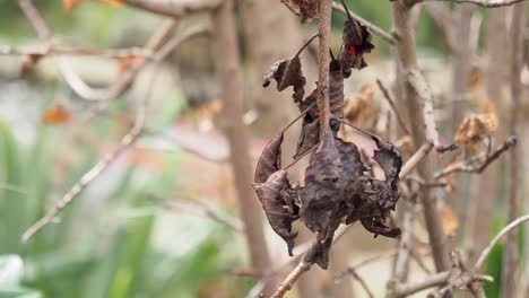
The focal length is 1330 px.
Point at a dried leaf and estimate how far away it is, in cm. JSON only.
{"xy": [321, 185], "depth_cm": 79.7}
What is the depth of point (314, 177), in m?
0.80
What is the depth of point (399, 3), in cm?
95.8
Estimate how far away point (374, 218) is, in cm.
84.0
